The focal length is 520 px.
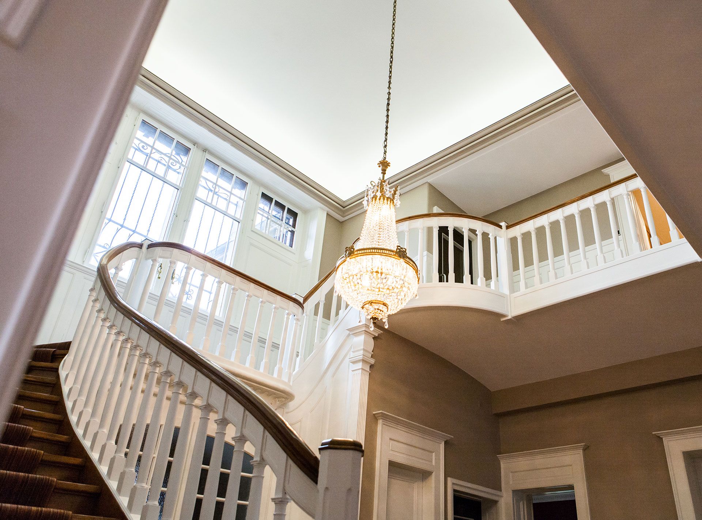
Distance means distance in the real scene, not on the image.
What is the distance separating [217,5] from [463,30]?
122 inches

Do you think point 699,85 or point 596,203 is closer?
point 699,85

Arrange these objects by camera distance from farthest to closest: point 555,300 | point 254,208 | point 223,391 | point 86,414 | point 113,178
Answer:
point 254,208
point 113,178
point 555,300
point 86,414
point 223,391

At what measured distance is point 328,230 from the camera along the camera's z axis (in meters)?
9.03

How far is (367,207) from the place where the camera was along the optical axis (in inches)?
171

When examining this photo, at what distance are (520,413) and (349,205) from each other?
449 cm

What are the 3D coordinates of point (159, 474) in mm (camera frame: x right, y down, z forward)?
(-831, 929, 2234)

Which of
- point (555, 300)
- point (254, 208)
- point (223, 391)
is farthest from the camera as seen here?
point (254, 208)

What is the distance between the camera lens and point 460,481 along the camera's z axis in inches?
220

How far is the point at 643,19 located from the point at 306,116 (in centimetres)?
648

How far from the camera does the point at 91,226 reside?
626 cm

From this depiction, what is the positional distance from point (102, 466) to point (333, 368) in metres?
2.74

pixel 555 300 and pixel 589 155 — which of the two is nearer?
pixel 555 300

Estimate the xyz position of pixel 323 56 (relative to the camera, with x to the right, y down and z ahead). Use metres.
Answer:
(-0.37, -2.76, 6.98)

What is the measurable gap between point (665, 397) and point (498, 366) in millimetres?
1709

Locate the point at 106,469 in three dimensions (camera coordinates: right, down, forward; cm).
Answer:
(-127, 109, 269)

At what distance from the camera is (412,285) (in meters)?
4.14

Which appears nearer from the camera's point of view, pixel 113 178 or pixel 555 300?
pixel 555 300

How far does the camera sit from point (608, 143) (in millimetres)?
7133

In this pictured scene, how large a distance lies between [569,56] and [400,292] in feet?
7.63

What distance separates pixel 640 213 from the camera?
18.1 feet

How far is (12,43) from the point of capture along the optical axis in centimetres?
50

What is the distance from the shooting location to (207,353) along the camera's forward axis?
4387 mm
